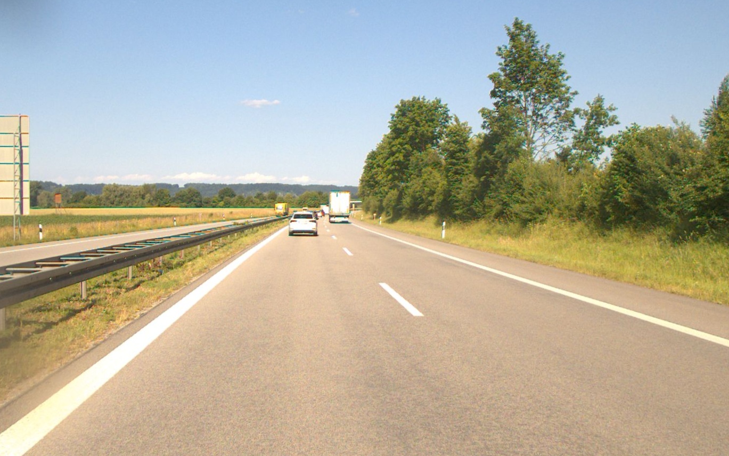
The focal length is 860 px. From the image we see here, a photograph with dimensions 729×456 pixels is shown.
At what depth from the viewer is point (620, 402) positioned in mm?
7343

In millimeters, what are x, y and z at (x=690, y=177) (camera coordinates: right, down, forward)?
(9917, -1481, 26709)

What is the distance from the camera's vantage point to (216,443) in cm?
570

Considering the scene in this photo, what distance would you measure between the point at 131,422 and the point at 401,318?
672 cm

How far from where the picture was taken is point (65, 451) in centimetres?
540

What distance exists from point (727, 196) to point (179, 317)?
18.4m

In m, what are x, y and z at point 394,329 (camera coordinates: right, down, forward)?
(0.39, 1.27, 11.33)

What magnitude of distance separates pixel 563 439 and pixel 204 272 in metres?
16.0

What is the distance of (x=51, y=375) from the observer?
7.90m

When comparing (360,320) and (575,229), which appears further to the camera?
(575,229)

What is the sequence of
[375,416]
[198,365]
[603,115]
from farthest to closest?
[603,115] > [198,365] > [375,416]

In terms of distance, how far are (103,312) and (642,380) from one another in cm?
763

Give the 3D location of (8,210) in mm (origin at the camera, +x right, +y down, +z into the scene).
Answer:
(-21752, -976, 51435)

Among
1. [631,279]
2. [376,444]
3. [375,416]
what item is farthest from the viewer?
[631,279]

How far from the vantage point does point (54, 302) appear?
13.5 m

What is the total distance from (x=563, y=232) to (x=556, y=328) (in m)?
28.6

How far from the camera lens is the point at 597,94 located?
5089cm

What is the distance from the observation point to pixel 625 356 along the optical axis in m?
9.67

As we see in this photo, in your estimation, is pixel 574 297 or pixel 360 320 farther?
pixel 574 297

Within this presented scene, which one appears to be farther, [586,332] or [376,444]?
[586,332]

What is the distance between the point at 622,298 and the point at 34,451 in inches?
526

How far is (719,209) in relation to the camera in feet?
83.6

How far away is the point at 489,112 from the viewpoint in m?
53.5
